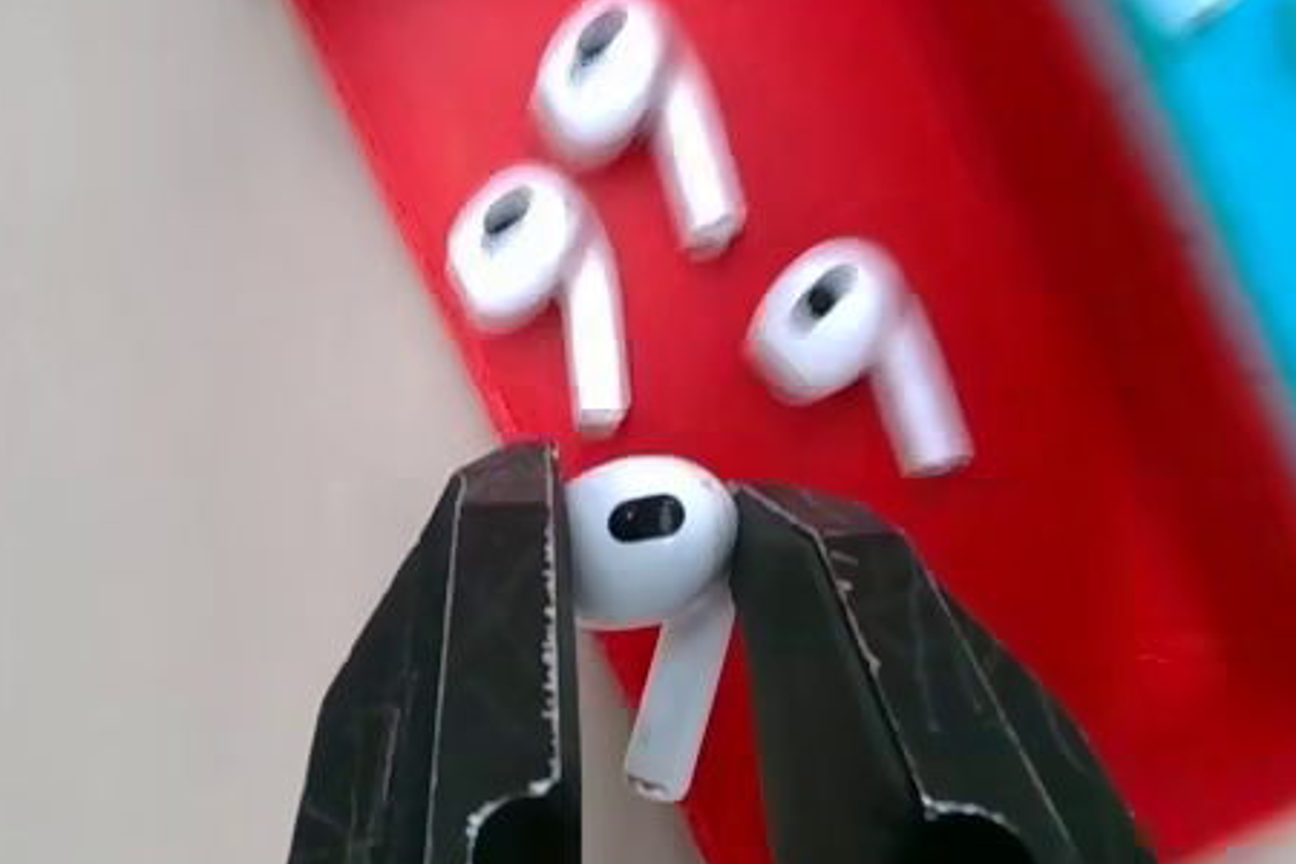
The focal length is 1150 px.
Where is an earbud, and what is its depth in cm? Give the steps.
Position in the image: (617, 73)
Edge pixels: (559, 29), (744, 214)
Size in pixels = √((744 − 559)² + (214 − 29)²) = 262 px
Real size ≈ 2.9 cm
Depth = focal length × real size ÷ size in pixels = 1150 × 2.9 ÷ 262 = 12.7 cm
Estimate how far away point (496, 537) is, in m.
0.082
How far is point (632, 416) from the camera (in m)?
0.133
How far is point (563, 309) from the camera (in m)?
0.133
